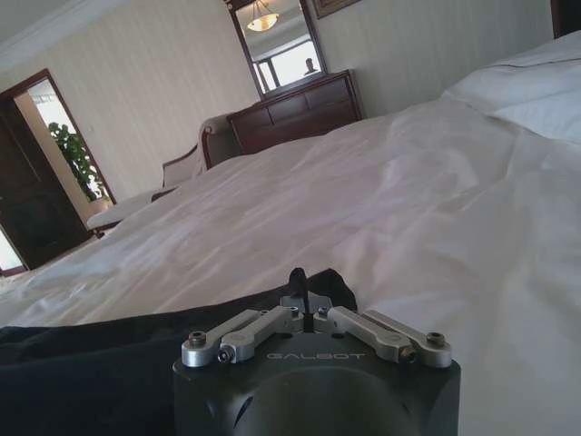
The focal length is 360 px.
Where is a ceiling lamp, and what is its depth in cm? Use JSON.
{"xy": [263, 20], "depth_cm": 327.9}
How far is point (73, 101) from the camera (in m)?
4.13
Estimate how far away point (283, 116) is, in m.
3.12
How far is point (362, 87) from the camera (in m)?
3.32
